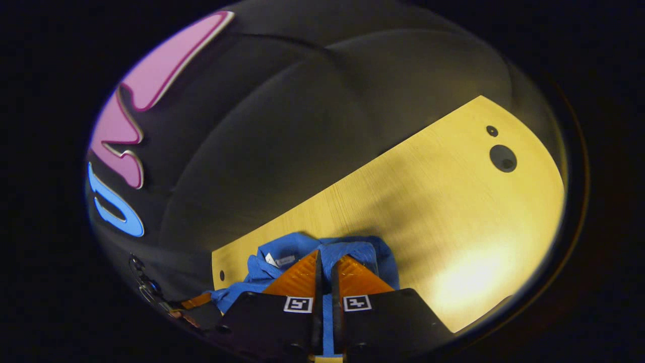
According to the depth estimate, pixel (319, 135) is 20 cm from the camera.
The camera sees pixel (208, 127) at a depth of 14 cm.
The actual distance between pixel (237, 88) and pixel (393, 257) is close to 29 cm.
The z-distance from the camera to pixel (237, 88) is 12 cm.
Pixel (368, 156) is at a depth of 26 cm.
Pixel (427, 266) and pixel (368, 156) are 22 cm apart.
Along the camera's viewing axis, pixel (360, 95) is 16 cm out.
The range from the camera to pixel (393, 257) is 18 cm.
